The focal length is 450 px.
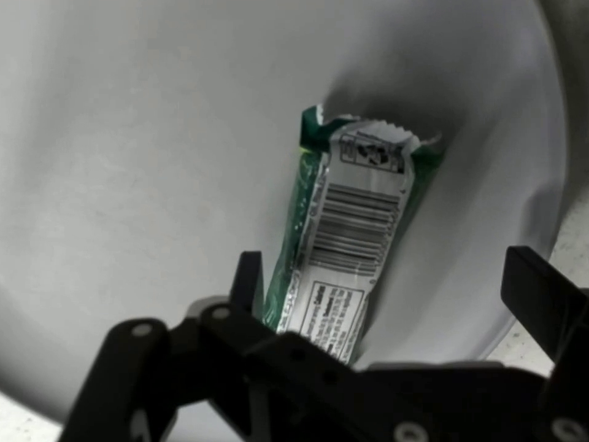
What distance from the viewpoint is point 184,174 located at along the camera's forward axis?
0.569 ft

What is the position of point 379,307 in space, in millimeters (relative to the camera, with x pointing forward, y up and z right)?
(201, -39, 38)

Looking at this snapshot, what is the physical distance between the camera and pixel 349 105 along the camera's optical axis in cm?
16.1

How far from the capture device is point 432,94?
0.521ft

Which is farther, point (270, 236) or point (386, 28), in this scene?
point (270, 236)

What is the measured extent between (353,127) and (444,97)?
0.039 m

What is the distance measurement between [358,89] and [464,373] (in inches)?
4.08

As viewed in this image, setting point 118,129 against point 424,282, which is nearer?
point 118,129

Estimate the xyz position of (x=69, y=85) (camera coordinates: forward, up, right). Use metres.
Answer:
(0.159, 0.048, -0.080)

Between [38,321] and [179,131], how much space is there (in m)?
0.115

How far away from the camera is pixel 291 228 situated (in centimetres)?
16.0

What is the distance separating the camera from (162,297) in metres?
0.200

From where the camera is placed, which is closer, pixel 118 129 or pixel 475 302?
pixel 118 129

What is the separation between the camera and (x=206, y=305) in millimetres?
120

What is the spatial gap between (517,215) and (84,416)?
0.520 feet

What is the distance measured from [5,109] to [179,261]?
0.085 metres

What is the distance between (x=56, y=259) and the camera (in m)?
0.192

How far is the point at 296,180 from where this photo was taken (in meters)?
0.159

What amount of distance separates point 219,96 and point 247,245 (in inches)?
2.44

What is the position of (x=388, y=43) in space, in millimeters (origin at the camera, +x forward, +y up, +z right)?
(151, 60, 32)

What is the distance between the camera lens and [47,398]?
0.215 metres
